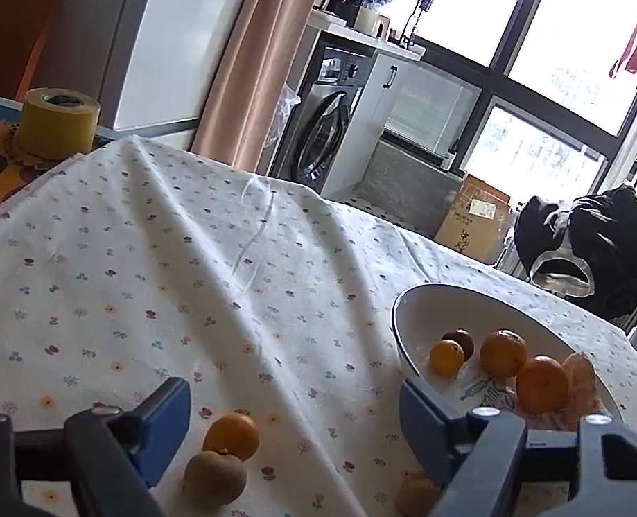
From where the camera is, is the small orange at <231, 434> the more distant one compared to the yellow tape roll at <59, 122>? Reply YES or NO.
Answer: NO.
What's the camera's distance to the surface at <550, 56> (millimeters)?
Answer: Approximately 2502 millimeters.
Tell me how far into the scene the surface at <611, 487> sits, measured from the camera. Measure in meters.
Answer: Estimated at 0.064 meters.
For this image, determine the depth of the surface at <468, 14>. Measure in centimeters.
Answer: 265.4 centimeters from the camera.
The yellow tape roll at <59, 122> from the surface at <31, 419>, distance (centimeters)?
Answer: It's about 32.0 centimeters.
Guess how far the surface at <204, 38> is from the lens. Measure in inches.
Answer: 42.5 inches from the camera.
